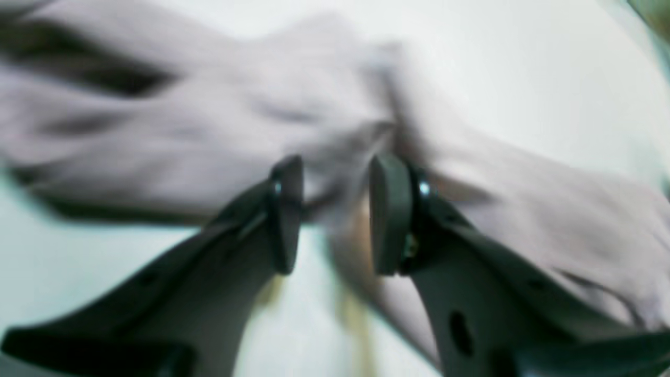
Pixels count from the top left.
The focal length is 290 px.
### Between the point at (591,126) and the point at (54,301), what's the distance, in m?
About 0.384 m apart.

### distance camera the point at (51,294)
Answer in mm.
97 mm.

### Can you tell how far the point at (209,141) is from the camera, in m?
0.131 m from the camera.

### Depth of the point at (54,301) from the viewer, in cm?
It's about 9.7 cm away.

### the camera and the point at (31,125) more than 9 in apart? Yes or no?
no

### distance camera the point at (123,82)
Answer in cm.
Approximately 12.7 cm.

